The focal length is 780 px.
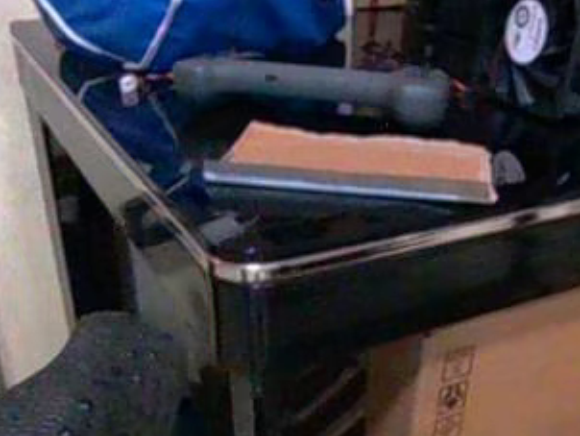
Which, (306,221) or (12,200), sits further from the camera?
(12,200)

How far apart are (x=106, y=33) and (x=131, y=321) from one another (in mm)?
639

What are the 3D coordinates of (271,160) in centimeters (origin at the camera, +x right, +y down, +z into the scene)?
(-1.0, -3.4, 46.9)

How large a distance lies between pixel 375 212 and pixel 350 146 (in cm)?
8.4

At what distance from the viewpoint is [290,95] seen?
1.819 feet

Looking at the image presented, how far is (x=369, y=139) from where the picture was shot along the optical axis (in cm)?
50.6

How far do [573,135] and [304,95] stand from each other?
192mm

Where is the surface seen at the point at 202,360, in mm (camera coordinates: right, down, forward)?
(-48, 79, 434)

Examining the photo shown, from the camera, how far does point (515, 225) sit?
425mm

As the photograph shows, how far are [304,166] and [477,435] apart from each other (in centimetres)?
22.2

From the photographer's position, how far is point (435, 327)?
0.430m

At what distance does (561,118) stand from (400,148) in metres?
0.153

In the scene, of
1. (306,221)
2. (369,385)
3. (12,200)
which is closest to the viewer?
(306,221)

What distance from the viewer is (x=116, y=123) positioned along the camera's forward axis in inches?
22.87

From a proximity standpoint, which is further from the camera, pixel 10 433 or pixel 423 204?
pixel 423 204

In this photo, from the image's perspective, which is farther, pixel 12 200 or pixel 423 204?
pixel 12 200

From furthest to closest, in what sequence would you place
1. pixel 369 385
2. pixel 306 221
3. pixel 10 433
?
1. pixel 369 385
2. pixel 306 221
3. pixel 10 433

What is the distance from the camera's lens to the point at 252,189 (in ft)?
1.456

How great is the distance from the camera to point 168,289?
1.526 ft

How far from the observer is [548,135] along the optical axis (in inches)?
21.14

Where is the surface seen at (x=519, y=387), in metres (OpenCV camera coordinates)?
(0.157, 0.116, 0.513)

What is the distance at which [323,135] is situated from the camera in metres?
0.518

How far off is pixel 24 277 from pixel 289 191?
2.506 ft
